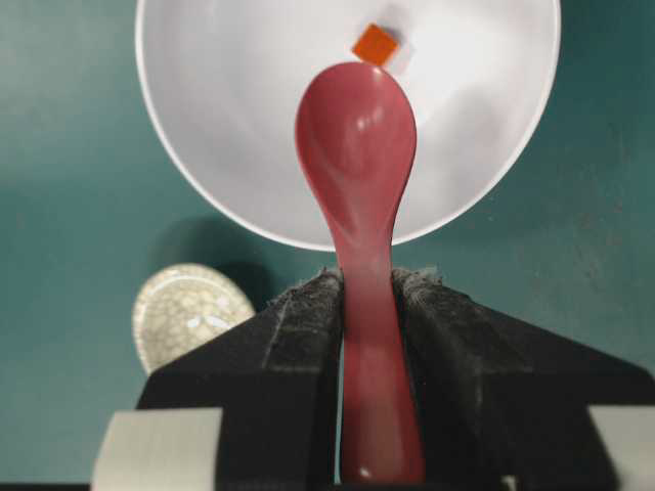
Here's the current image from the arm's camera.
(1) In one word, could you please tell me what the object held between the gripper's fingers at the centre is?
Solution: Spoon
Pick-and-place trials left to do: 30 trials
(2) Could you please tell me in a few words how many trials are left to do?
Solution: 30 trials
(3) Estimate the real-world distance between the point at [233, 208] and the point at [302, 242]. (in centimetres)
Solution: ~3.1 cm
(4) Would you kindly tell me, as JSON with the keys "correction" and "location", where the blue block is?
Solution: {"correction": "The block is orange, not blue.", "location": "inside the white bowl"}
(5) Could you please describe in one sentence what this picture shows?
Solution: A dark gripper holds a red spoon over a white bowl with a small orange block in it, with a small pale patterned container nearby on a dark green surface.
